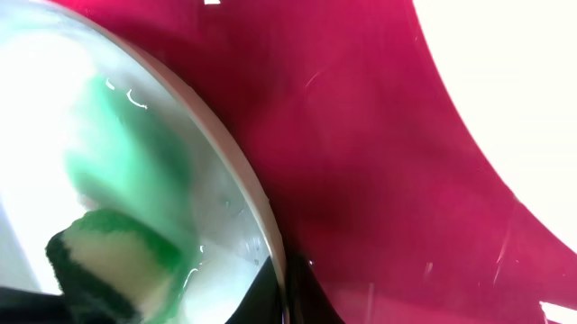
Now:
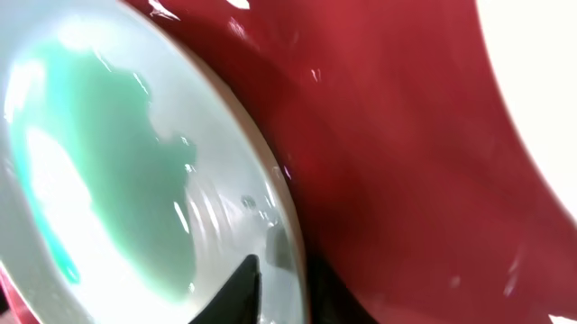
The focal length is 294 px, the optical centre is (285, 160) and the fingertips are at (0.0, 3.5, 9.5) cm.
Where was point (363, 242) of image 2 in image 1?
[336, 231]
